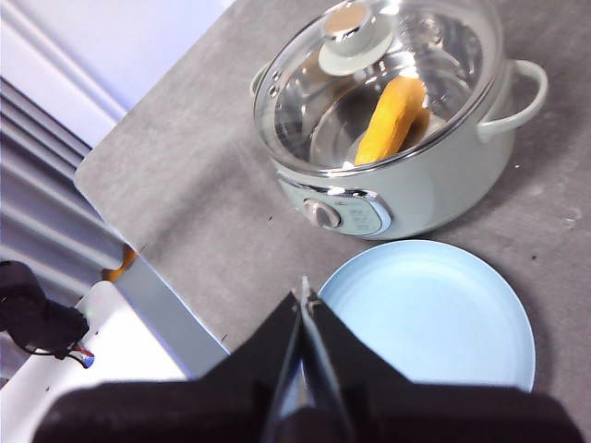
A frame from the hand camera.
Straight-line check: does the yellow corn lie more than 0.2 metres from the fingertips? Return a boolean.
True

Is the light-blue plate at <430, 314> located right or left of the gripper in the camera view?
Right.

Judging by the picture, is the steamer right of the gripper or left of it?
Right.

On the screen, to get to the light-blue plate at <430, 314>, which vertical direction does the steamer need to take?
Down.

